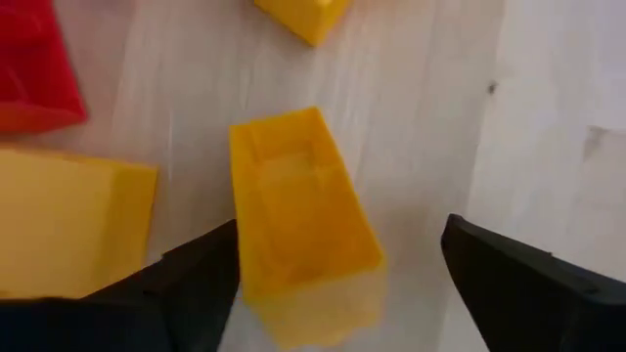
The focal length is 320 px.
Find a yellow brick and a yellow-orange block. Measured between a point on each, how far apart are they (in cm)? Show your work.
Yellow brick: at (309, 16), depth ≈ 10.3 cm
Yellow-orange block: at (311, 257), depth ≈ 8.1 cm
Gap across the image ≈ 7.3 cm
Depth gap = 10.3 − 8.1 = 2.2 cm
Distance = √(gap across the image² + depth gap²) = √(7.3² + 2.2²) = 7.6 cm
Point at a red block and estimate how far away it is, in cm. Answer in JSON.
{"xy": [42, 107], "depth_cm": 9.9}
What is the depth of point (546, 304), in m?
0.065
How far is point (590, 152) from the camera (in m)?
0.136
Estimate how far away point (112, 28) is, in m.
0.115
